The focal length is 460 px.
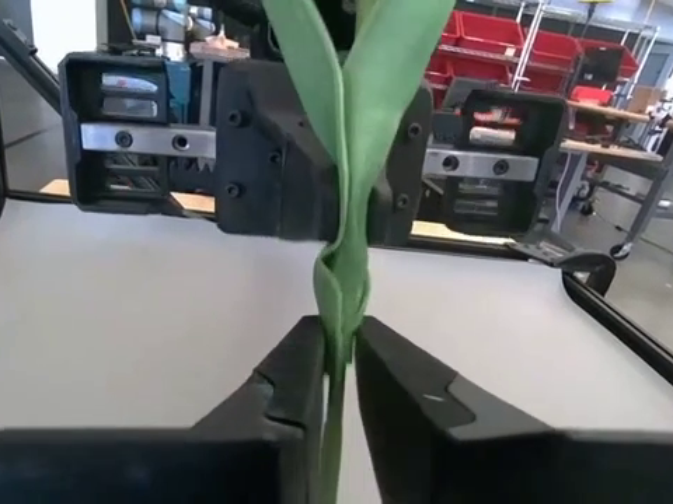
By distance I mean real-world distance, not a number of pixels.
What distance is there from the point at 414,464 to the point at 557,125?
5.92 inches

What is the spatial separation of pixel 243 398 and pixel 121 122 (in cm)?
13.2

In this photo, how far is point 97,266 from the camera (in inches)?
17.43

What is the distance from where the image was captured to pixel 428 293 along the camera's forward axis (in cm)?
53.3

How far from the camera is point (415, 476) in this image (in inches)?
2.70

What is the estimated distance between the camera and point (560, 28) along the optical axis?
3766 millimetres

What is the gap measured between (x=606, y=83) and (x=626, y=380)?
3.928 meters

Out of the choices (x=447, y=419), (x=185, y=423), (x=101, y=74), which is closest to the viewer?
(x=447, y=419)

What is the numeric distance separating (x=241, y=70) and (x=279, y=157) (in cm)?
2.9

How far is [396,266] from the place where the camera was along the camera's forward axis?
1.909ft

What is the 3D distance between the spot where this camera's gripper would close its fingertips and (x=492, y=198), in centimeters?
10.6

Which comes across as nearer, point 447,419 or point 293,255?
point 447,419

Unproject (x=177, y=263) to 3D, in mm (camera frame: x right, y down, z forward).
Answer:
(-175, 13, 481)

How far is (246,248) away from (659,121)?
11.835ft

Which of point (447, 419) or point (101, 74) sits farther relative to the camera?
point (101, 74)

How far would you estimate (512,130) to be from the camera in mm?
181

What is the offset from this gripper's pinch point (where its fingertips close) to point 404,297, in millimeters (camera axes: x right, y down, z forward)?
(73, 32, 402)

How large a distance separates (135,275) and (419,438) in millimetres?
436

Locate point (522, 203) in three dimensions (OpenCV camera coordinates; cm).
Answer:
(7.3, -1.9, 18.6)

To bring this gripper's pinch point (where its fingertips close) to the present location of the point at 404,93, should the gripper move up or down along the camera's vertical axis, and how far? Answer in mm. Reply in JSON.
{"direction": "up", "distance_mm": 55}

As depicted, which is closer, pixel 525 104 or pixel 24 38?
pixel 525 104

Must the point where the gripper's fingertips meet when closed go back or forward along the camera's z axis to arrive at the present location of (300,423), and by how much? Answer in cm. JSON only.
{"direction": "back", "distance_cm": 5.1}

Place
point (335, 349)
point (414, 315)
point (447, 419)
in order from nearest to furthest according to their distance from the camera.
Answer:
point (447, 419), point (335, 349), point (414, 315)

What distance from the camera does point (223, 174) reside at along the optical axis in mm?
146

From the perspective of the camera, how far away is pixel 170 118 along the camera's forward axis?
0.524 ft

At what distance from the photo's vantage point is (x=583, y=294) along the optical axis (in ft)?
1.935

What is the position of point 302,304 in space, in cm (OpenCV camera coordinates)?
(-3.6, 5.3, 45.8)
